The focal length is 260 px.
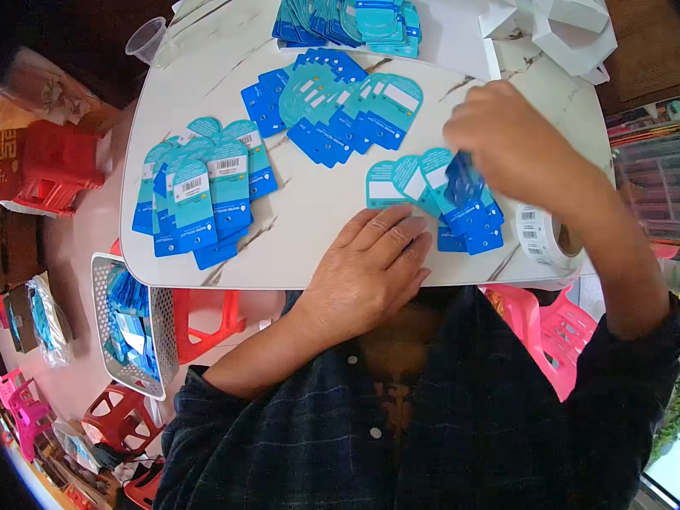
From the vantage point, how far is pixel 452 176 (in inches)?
7.56

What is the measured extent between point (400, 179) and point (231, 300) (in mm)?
717

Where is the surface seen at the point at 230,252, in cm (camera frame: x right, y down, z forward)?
(-11.2, -0.3, 25.0)

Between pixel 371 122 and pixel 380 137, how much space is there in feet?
0.062

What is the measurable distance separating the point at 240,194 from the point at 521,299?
608 millimetres

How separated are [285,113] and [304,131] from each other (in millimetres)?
29

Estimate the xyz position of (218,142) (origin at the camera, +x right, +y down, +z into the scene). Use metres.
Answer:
(-0.132, -0.121, 0.242)

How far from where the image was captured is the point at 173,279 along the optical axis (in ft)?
0.840

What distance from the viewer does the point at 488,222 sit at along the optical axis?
252mm

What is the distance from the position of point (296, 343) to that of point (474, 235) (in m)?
0.214

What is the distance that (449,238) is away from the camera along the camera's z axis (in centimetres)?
25.8

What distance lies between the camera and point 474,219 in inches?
9.95

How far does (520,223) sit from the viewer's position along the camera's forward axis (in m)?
0.259

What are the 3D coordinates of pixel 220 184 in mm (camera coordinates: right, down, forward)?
(-123, -72, 241)

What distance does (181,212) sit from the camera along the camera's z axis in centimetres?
23.5

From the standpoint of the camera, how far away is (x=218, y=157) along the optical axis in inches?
9.42

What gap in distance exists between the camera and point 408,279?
0.725 ft

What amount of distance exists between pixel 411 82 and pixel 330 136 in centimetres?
12.1
